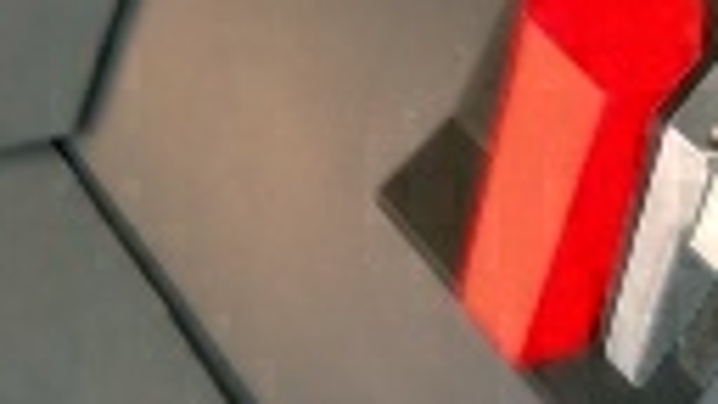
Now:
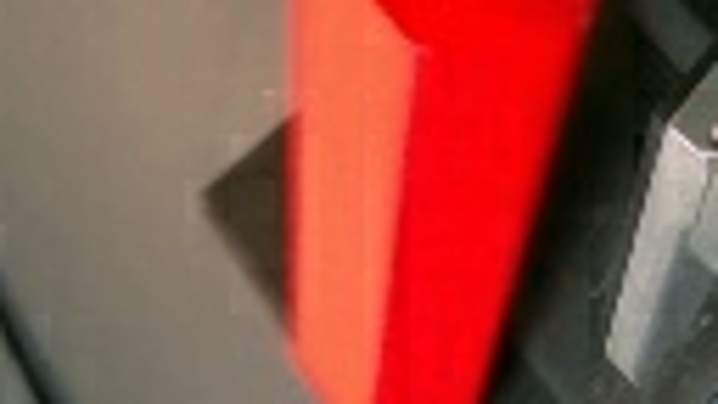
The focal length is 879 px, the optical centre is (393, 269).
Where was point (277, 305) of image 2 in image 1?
[446, 273]
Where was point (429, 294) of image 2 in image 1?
[581, 248]
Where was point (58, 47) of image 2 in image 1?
[220, 82]
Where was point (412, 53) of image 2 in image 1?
[603, 102]
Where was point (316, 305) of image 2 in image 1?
[492, 263]
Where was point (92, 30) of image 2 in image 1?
[251, 69]
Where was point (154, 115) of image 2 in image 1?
[308, 133]
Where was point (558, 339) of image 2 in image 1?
hidden
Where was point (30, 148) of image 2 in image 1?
[193, 163]
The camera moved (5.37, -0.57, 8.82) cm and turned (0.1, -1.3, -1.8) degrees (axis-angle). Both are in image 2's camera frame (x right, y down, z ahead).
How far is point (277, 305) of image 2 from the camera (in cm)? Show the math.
In image 1: (446, 273)
Lens distortion: small, but non-square pixels can throw off triangulation
Estimated depth ~ 22.3 cm
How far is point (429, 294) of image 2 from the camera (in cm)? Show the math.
In image 1: (581, 248)
Lens distortion: small
Without the rotation = (581, 248) rotated by (-0.1, 1.3, 1.8) degrees = (602, 256)
Disparity in x = 602 - 429 = 173 px
Pixels from centre = 602 - 393 = 209 px
Depth = (focal length * move right - pixels from centre * move ahead) / disparity = (879 * 5.37 - 209 * 8.82) / 173 = (4720.23 - 1843.38) / 173 = 2876.85 / 173 = 16.6 cm
